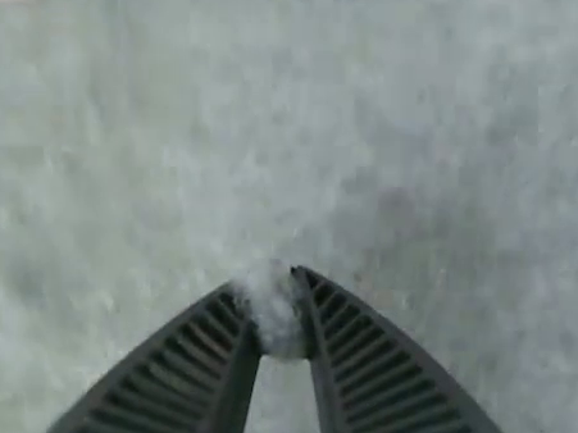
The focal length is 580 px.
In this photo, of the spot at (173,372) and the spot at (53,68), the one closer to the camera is the spot at (173,372).
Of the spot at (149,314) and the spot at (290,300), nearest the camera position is the spot at (290,300).
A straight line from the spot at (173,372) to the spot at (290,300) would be 29 mm long.
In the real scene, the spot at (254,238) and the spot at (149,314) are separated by 47 mm, point to point.
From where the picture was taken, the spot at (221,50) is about 256 mm away.
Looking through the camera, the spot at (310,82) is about 248 mm away.
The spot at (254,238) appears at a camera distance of 227 mm.
